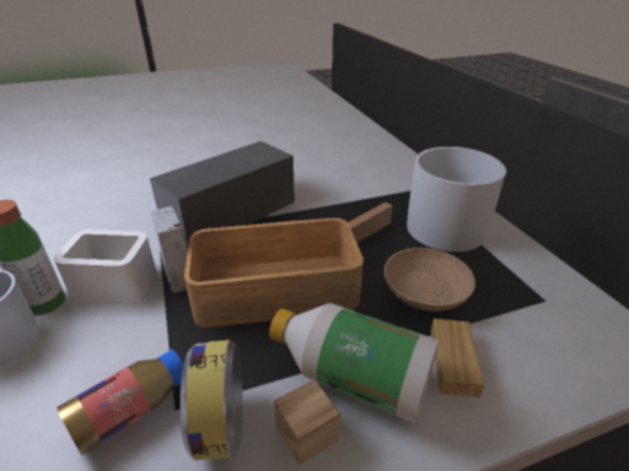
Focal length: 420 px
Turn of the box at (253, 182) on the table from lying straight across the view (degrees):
44
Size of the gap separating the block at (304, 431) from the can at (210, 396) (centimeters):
2.8
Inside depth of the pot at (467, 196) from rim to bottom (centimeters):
9.5
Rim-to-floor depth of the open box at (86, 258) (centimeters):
4.7
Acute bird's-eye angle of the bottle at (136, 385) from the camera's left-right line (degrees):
43
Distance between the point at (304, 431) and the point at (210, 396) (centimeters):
7.5
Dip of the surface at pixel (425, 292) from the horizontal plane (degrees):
0
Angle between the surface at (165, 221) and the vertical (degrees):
90
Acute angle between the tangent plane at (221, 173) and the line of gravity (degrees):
90
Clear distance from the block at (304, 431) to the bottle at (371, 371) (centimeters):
0.6
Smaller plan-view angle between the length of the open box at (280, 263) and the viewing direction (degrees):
81
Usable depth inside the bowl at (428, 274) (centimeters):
2.2
